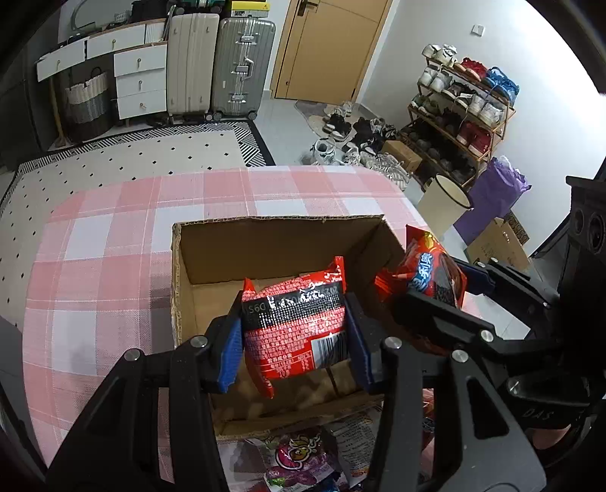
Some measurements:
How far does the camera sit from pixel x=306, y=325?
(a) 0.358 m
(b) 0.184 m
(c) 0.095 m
(c) 0.095 m
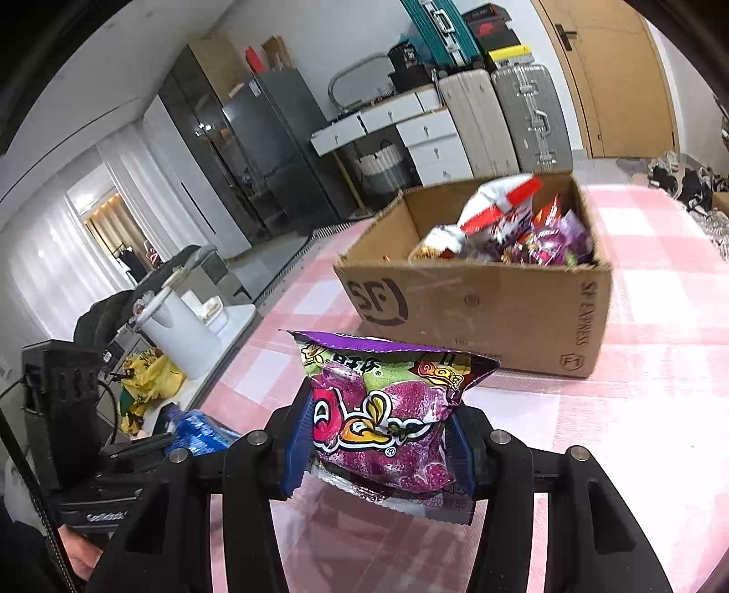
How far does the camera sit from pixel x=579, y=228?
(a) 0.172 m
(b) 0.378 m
(a) 0.172 m
